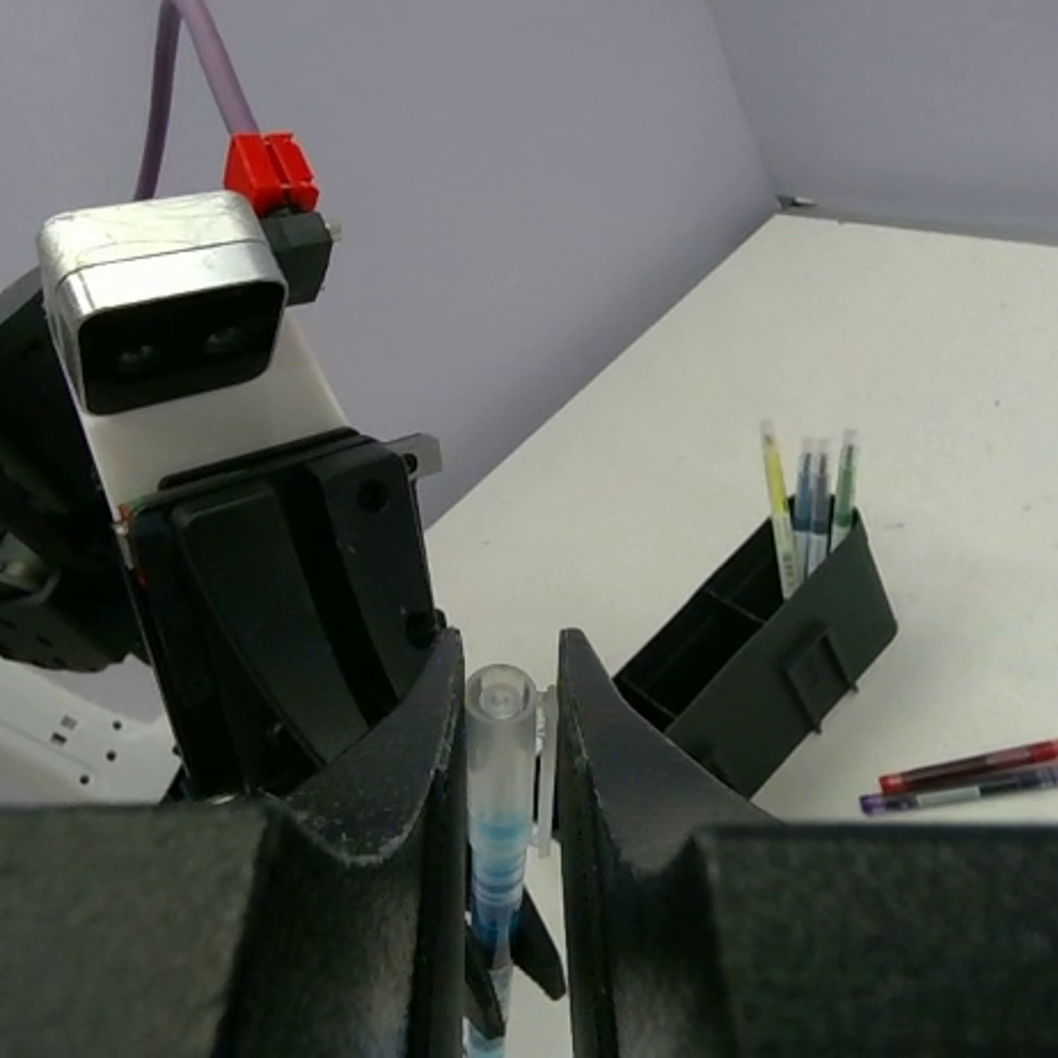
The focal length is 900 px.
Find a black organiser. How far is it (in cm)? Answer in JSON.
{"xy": [740, 678], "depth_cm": 46.5}
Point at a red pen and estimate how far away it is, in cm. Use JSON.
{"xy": [928, 777], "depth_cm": 46.4}
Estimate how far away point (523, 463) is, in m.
0.855
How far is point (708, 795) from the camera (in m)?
0.082
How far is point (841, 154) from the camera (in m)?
0.864
